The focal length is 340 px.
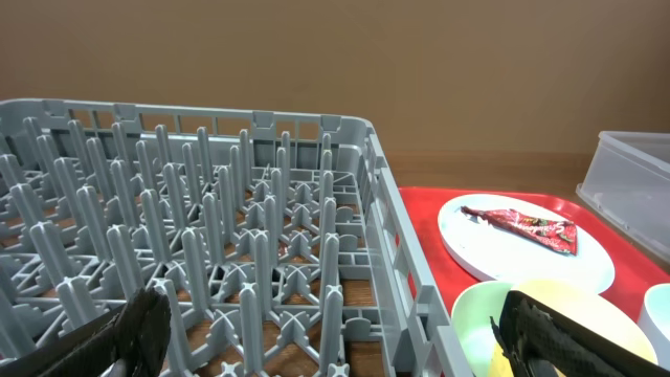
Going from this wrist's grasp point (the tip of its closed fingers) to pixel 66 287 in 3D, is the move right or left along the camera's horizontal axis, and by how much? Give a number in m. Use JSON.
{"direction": "left", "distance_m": 0.156}

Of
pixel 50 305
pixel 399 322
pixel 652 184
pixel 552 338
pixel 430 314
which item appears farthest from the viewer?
pixel 652 184

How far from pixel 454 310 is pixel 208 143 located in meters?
0.375

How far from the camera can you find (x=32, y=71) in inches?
20.64

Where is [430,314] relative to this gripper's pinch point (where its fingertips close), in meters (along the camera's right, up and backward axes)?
(0.060, -0.044, -0.114)

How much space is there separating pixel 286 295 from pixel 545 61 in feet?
2.004

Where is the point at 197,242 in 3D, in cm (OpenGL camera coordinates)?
(-10.2, -3.9, -25.0)

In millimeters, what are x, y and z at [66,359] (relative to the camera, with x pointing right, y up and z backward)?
(-49, -31, -61)

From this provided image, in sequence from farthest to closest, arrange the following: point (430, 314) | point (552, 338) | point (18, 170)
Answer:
1. point (18, 170)
2. point (430, 314)
3. point (552, 338)

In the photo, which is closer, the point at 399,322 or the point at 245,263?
the point at 399,322

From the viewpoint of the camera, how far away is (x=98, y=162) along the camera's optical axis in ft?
1.263

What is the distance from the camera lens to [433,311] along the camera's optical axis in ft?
0.670

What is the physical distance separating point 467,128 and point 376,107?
0.187m

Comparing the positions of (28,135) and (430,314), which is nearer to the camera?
(430,314)

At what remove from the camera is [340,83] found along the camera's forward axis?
582 mm

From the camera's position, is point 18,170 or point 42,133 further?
point 42,133

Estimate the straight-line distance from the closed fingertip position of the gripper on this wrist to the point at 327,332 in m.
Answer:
0.141

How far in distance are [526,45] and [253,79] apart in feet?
1.550

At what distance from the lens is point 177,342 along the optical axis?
0.224 meters

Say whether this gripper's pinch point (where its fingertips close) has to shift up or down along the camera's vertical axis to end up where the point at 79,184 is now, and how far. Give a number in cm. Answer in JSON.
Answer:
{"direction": "up", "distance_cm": 3.9}

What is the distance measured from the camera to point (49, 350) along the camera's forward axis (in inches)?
2.45

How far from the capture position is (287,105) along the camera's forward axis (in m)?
0.591

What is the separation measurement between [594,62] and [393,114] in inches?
14.97

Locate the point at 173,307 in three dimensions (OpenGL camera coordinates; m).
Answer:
(-0.102, -0.074, -0.211)

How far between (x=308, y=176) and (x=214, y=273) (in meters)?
0.227

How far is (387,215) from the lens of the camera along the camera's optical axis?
0.304 m

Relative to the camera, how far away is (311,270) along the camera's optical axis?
0.336 meters
